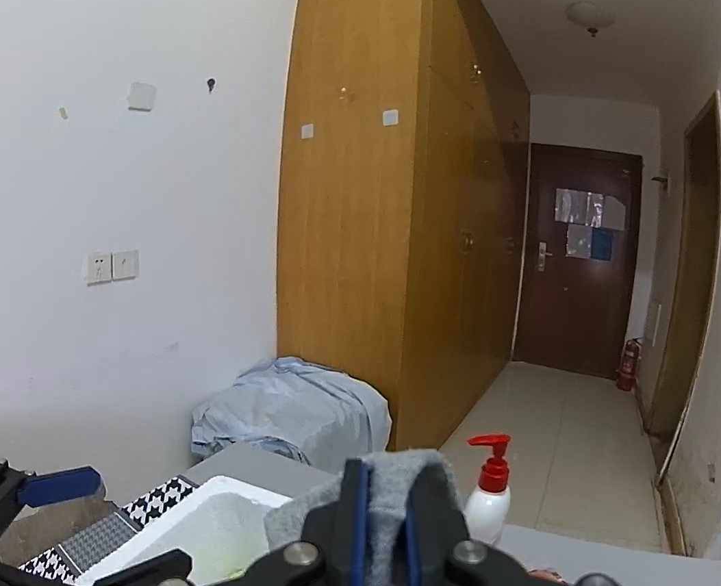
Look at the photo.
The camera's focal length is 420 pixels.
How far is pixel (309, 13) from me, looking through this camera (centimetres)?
~153.0 centimetres
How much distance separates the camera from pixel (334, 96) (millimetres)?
~1515 millimetres
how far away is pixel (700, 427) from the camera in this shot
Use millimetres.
~1295 millimetres
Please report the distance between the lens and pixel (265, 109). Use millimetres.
~1542 millimetres
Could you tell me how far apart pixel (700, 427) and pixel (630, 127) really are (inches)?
~110.9 inches
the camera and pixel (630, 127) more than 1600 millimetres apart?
yes
